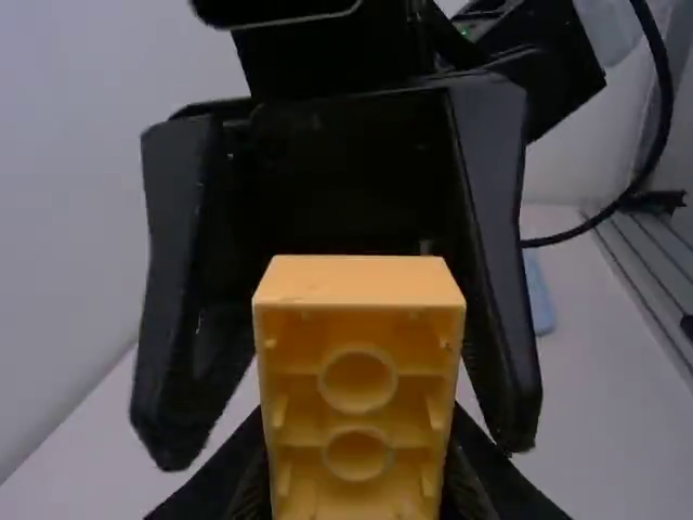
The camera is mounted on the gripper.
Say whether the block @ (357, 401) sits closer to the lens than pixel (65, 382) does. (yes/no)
yes
